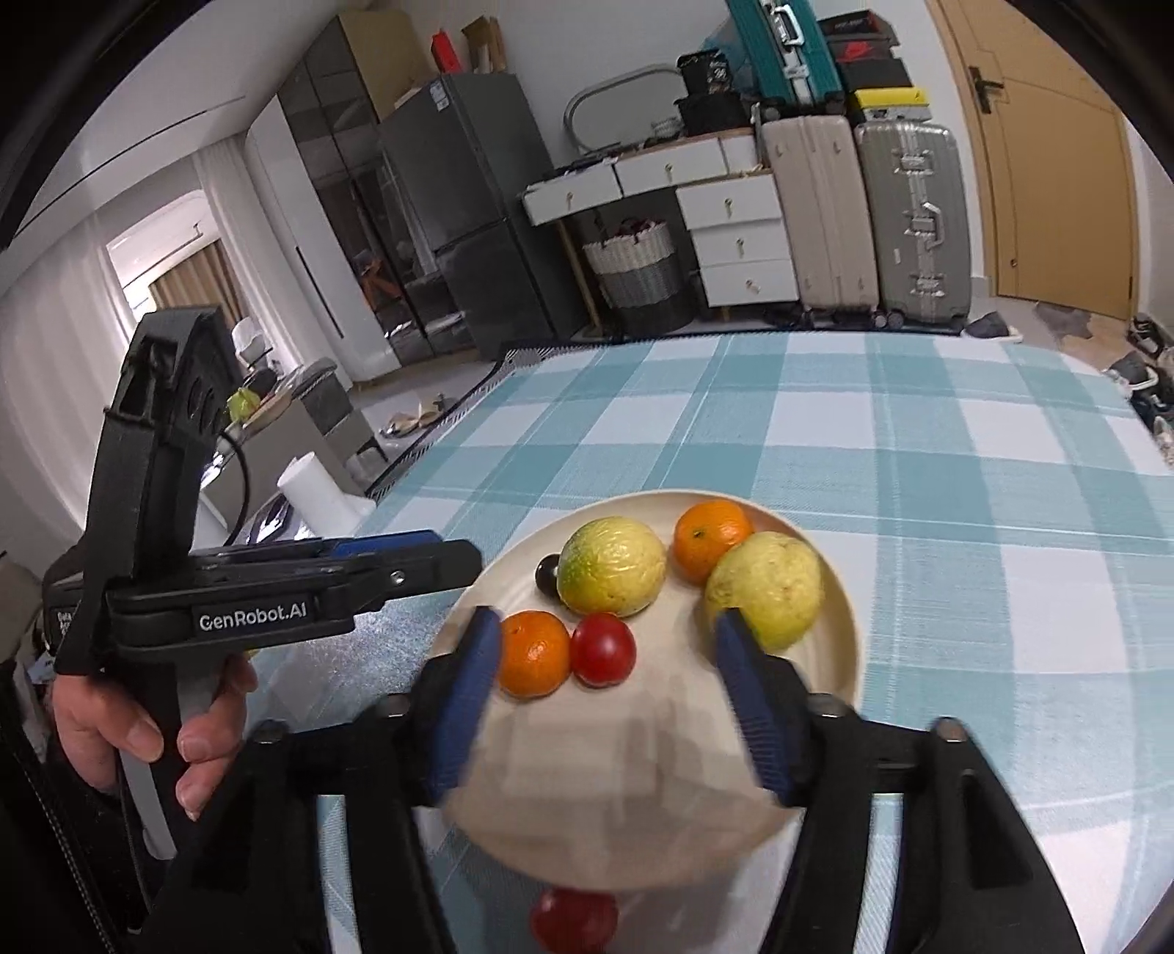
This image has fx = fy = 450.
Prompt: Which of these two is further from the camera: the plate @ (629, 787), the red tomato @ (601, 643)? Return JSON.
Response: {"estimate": "red tomato"}

